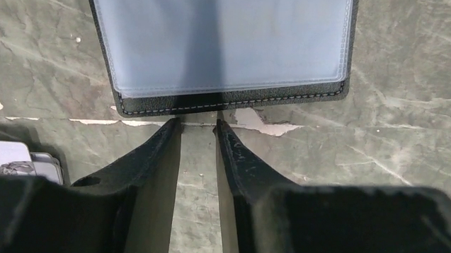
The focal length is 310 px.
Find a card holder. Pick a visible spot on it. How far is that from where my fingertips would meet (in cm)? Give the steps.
Where the fingertips would meet: pixel (198, 126), depth ≈ 14.9 cm
Card holder: pixel (225, 3), depth ≈ 11.2 cm
Ahead = object depth − fingertip depth = 11.2 − 14.9 = -3.7 cm
Right of the fingertips ≈ 1.1 cm
Down from the fingertips ≈ -4.9 cm
Distance = √(ahead² + right² + down²) = √((-3.7)² + 1.1² + (-4.9)²) = 6.2 cm
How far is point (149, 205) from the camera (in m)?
0.075
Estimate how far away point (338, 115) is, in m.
0.146
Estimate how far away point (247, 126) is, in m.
0.152
